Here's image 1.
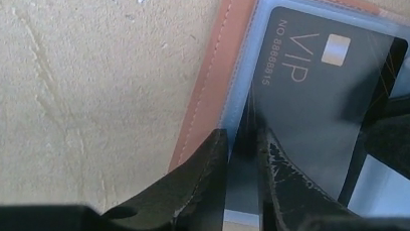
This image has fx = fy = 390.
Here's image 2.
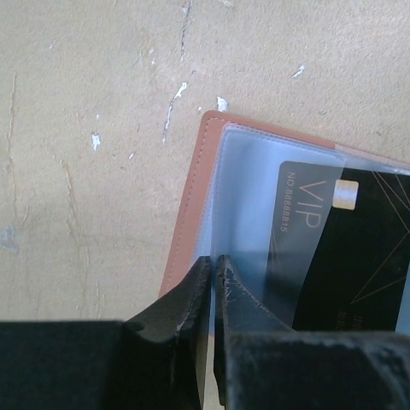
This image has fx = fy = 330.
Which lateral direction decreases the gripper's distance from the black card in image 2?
right
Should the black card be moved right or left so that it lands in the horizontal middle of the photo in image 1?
left
